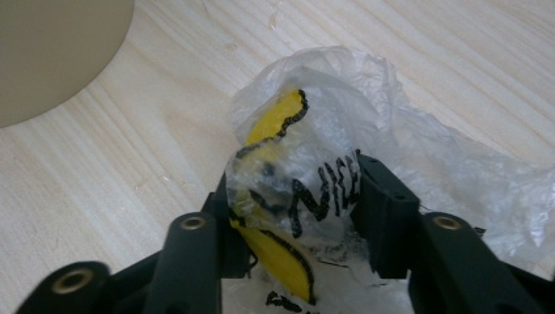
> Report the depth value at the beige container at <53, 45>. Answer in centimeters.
10.8 centimeters.
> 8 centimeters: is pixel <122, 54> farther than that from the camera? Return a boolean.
True
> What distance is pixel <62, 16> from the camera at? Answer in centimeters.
10.5 centimeters.
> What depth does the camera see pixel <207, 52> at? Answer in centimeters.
14.0 centimeters.
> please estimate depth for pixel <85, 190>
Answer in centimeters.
11.9 centimeters.
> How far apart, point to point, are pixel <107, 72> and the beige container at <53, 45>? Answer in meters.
0.027 meters.
